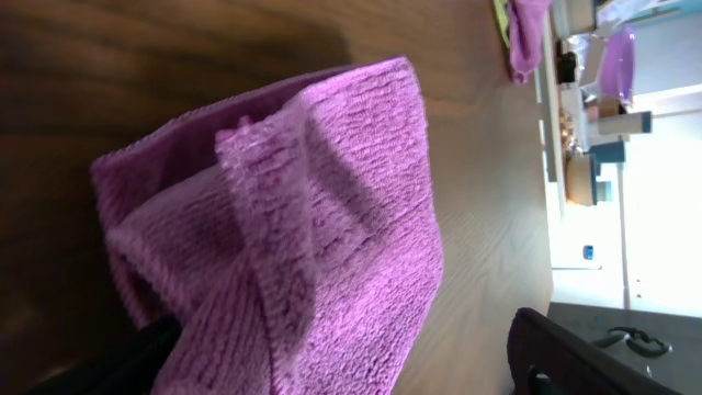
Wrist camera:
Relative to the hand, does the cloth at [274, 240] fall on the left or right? Left.
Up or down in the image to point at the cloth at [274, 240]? Up.
